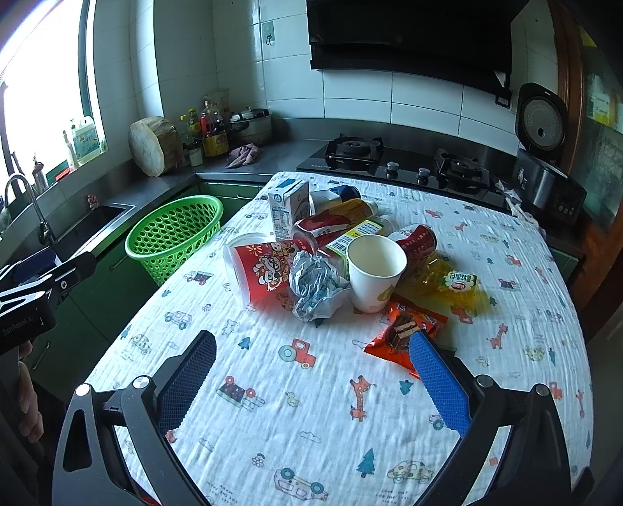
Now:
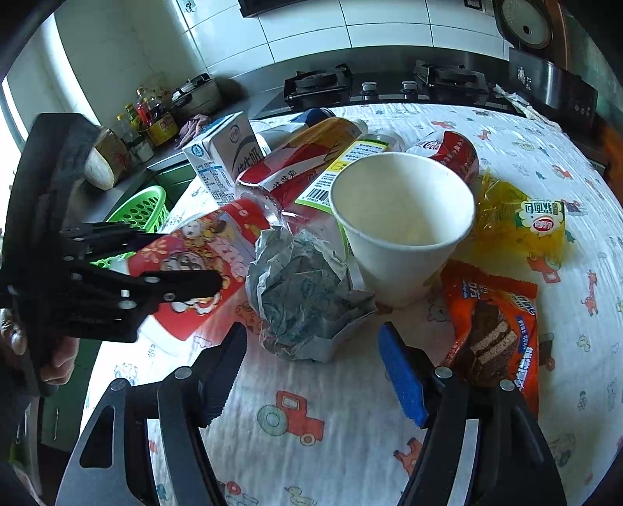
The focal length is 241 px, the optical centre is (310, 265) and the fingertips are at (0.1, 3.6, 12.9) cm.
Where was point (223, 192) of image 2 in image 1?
[282, 227]
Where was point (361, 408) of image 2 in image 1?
[337, 353]
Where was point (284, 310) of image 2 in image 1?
[309, 287]
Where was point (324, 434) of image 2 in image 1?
[315, 364]
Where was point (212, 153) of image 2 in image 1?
[286, 203]
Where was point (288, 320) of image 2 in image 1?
[310, 293]
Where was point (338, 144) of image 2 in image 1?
[356, 219]
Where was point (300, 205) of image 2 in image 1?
[328, 249]
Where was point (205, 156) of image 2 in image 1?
[281, 203]
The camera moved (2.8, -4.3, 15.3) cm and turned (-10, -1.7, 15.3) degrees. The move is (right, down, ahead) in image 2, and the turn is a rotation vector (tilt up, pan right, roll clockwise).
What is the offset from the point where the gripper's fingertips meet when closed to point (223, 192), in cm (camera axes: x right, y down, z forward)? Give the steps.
Same point in image 1: (282, 227)
Lens distortion: too large to triangulate
Depth: about 21.9 cm
Right of the camera: about -8.6 cm
Down from the camera: about -7.2 cm
Offset = (right, down, depth) - fingertips = (-8.6, -7.2, 21.9) - (0.1, 3.6, 12.9) = (-8.7, -10.8, 9.0) cm
If I closed now, would that point be between the fingertips? no
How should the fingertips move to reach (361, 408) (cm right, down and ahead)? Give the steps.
Same point in image 1: (337, 353)
Lens distortion: too large to triangulate
Depth: about 12.5 cm
Right of the camera: about 3.1 cm
Down from the camera: about 8.7 cm
Offset = (right, down, depth) - fingertips = (3.1, 8.7, 12.5) - (0.1, 3.6, 12.9) = (3.0, 5.1, -0.4) cm
If I closed now, would that point be between the fingertips? no
